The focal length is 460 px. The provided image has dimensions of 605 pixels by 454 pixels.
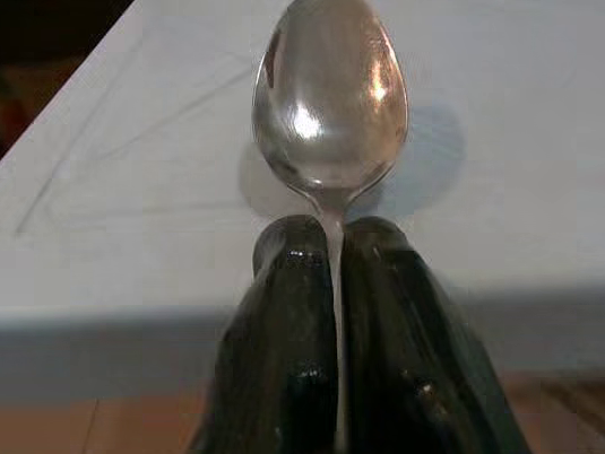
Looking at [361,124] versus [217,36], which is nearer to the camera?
[361,124]

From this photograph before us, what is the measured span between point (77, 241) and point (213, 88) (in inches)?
3.40

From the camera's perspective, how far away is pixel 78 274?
0.376 feet

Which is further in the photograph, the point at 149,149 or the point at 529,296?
the point at 149,149

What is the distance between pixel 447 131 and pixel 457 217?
3.6cm

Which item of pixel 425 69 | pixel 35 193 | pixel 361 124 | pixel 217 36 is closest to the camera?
pixel 361 124

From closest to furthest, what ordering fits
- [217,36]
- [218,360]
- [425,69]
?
[218,360], [425,69], [217,36]

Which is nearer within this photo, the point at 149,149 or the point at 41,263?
the point at 41,263

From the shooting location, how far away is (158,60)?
0.210 meters

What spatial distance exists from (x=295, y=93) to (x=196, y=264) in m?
0.052

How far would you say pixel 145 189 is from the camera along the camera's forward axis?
13.8 cm

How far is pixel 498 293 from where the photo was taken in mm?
99

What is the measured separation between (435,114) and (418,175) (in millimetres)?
31

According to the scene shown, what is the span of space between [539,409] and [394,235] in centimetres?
88.8

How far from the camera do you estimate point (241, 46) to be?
0.209 m

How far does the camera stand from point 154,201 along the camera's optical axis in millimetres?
133

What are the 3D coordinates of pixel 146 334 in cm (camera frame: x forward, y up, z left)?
(10.6, -2.5, 3.6)

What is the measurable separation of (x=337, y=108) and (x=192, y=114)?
0.070 metres

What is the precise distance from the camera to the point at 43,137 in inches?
6.68

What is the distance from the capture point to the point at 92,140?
0.538 ft

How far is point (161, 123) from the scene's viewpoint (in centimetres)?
16.6

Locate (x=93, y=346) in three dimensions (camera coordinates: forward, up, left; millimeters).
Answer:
(109, -28, 50)

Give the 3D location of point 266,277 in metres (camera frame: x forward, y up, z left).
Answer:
(0.077, -0.008, 0.006)
